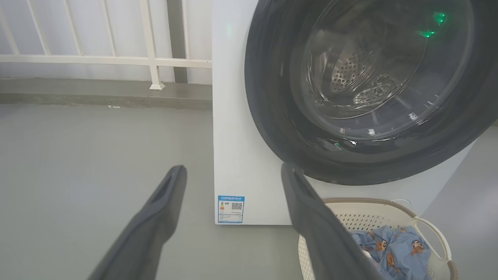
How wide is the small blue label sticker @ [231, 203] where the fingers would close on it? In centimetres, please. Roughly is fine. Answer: I'd put it at 7 cm.
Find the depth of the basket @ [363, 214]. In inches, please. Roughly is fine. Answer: About 23 in.
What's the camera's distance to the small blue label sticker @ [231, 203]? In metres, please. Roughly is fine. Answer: Roughly 0.56 m from the viewpoint.
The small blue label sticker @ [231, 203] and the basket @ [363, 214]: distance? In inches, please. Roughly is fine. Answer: roughly 14 in
